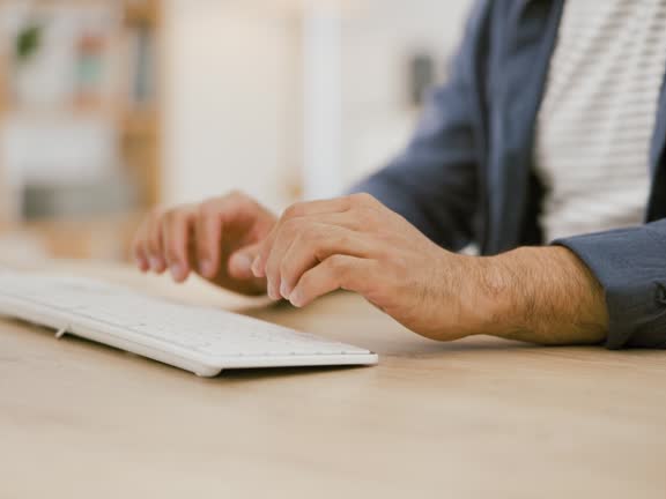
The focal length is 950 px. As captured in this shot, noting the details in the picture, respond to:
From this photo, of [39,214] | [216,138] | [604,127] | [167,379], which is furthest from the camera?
[216,138]

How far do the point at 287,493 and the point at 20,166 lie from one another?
282cm

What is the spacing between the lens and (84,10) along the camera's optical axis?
293cm

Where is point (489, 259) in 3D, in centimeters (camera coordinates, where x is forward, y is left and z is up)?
(68, -11, -1)

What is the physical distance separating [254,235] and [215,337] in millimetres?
337

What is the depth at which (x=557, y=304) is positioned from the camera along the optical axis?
675 millimetres

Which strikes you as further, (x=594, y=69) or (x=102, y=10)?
(x=102, y=10)

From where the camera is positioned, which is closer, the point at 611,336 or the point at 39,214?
the point at 611,336

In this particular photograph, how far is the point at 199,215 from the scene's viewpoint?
94 centimetres

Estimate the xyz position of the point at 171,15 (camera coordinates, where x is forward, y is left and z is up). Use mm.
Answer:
(3456, 589, 855)

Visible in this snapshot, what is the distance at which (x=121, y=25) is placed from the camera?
123 inches

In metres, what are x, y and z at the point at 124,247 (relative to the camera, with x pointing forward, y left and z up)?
(3.26, 0.72, 0.01)

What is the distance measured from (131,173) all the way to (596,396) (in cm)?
298

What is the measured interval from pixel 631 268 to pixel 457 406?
0.21 m

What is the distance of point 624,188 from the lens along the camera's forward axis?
1116 millimetres

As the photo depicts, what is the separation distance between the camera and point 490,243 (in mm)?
1255

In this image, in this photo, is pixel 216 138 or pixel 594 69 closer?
pixel 594 69

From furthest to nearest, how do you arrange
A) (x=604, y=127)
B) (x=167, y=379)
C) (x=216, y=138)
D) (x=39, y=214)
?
(x=216, y=138)
(x=39, y=214)
(x=604, y=127)
(x=167, y=379)

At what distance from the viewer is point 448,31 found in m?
4.32

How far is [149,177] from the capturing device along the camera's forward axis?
336 centimetres

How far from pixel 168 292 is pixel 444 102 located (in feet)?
1.74

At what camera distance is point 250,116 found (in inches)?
164

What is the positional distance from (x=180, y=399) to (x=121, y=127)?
2.70 m
